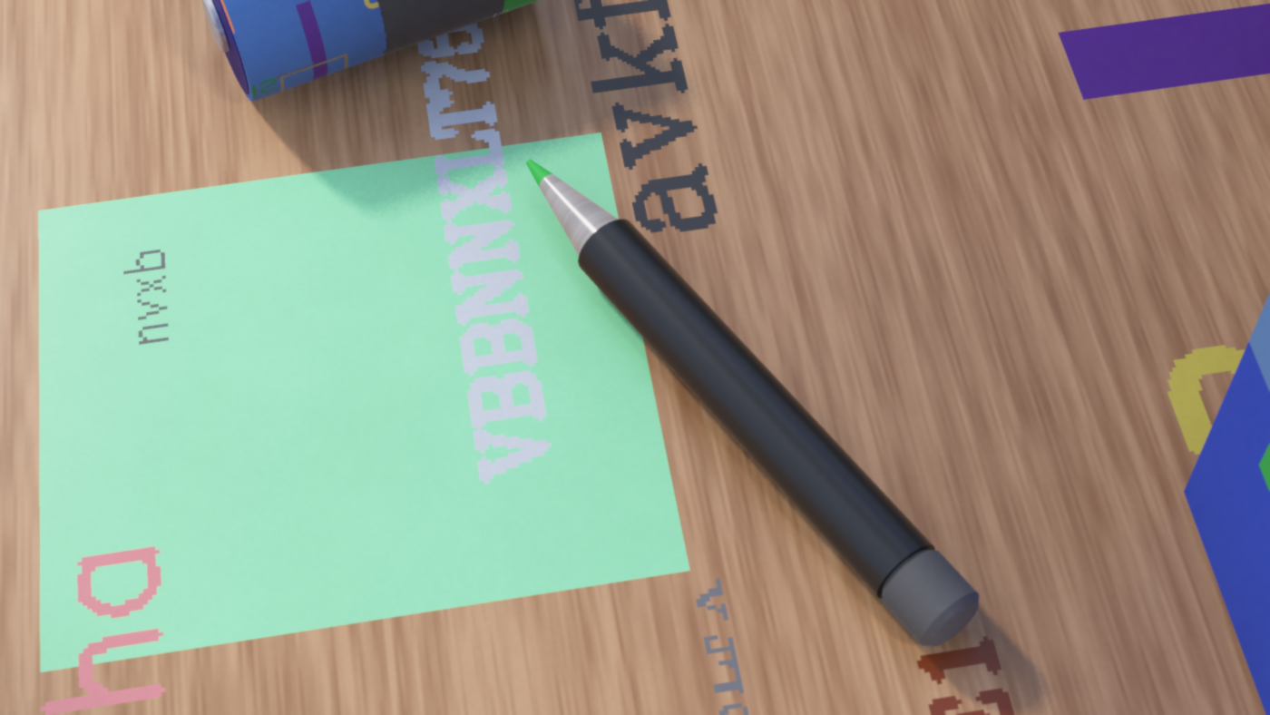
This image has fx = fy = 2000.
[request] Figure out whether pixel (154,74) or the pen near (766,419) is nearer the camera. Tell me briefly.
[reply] The pen near (766,419) is closer to the camera.
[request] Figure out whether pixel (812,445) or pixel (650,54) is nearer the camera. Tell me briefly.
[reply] Pixel (812,445) is closer to the camera.
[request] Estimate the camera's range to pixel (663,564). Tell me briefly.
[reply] It's about 27.1 centimetres away.
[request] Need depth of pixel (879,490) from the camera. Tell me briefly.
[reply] 26.7 centimetres from the camera.
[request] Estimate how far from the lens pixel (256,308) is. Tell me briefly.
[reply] About 29.5 centimetres from the camera.
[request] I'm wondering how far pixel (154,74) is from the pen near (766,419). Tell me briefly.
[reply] Close to 11.9 centimetres.
